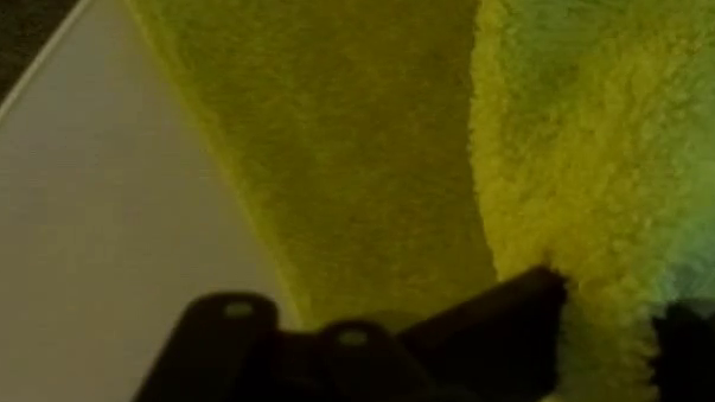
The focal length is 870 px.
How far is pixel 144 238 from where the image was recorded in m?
0.249

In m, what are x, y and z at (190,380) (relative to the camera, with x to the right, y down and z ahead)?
(-0.021, 0.023, 0.113)

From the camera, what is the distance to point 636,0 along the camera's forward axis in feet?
0.546

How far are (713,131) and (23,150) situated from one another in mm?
178

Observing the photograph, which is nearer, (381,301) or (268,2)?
(268,2)

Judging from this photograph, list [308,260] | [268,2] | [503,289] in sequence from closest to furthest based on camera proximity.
1. [503,289]
2. [268,2]
3. [308,260]

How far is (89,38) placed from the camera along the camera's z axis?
0.759ft

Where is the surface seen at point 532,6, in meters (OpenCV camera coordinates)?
(0.034, -0.038, 0.167)

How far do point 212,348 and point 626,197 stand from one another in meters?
0.076

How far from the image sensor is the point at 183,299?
0.837ft

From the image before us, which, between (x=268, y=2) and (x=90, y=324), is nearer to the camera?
(x=268, y=2)

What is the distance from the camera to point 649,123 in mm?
154

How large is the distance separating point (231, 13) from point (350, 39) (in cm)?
3.1

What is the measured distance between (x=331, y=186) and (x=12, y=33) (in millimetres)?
848

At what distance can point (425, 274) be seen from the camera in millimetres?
248

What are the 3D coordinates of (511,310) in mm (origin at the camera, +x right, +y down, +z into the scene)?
(23, 16, 129)

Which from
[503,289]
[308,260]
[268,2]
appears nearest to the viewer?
[503,289]

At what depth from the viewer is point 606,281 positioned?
14.3 cm

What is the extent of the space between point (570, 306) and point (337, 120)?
103 mm

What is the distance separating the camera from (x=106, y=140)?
0.239 meters

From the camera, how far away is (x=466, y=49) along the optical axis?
0.224m

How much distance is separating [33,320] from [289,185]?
88 mm
